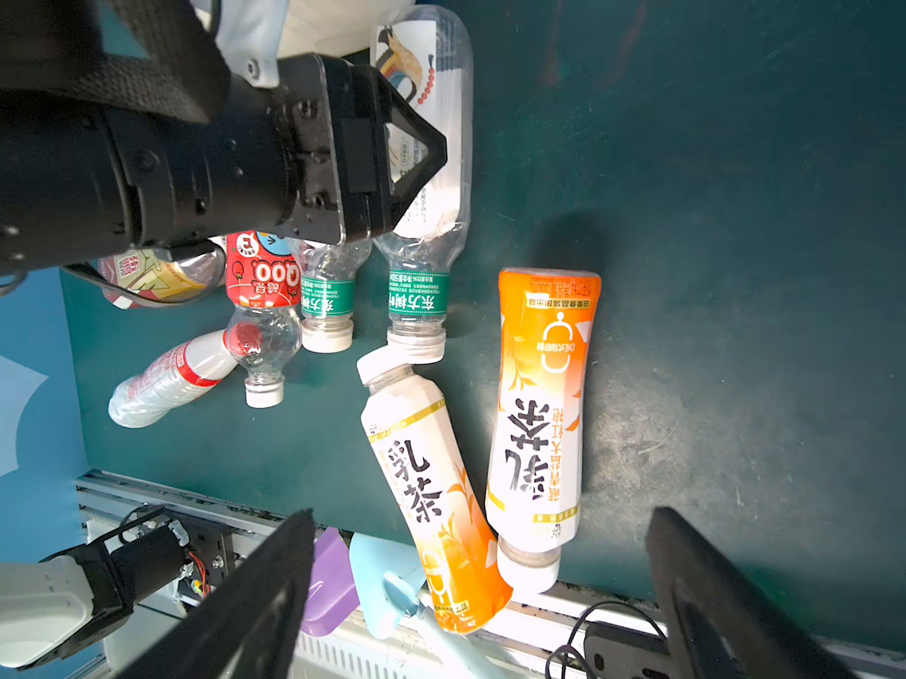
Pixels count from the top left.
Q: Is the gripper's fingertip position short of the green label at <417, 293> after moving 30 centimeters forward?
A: no
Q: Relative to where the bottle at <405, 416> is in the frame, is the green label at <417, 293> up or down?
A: up
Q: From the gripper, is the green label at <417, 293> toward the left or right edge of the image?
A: left
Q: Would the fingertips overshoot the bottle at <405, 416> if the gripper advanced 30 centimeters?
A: yes
